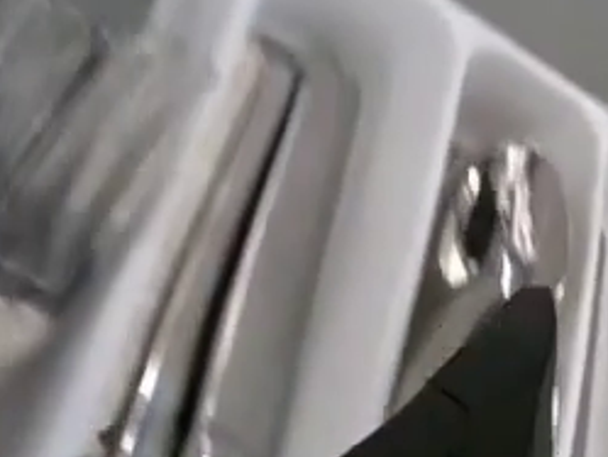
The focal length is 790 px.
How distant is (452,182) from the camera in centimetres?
21.4

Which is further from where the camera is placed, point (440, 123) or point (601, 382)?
point (601, 382)

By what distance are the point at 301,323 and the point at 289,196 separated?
3.5 centimetres

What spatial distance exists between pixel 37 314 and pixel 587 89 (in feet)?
0.734

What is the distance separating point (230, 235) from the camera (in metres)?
0.207

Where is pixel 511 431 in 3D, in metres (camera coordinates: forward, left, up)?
(0.064, -0.017, -0.017)

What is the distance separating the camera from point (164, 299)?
19.4 cm

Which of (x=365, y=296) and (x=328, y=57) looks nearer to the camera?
(x=365, y=296)

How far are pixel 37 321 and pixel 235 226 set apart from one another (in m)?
0.060

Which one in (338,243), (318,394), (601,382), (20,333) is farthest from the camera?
(601,382)

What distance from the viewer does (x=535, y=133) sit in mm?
242

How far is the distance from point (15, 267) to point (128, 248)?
0.019m

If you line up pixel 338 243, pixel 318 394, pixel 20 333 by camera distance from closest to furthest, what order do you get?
pixel 20 333
pixel 318 394
pixel 338 243

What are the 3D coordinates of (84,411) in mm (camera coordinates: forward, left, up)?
(155, 38, -32)

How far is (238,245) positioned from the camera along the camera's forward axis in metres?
0.209

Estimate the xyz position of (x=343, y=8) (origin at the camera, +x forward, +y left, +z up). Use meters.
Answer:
(0.220, -0.011, 0.061)

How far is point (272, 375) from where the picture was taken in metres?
0.205

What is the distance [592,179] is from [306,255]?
92 mm

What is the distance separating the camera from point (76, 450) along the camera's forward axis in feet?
0.506

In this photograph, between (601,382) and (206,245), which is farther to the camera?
(601,382)

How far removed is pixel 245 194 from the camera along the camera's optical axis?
0.700ft

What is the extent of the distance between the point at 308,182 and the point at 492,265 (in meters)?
0.056

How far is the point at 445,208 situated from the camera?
209 millimetres
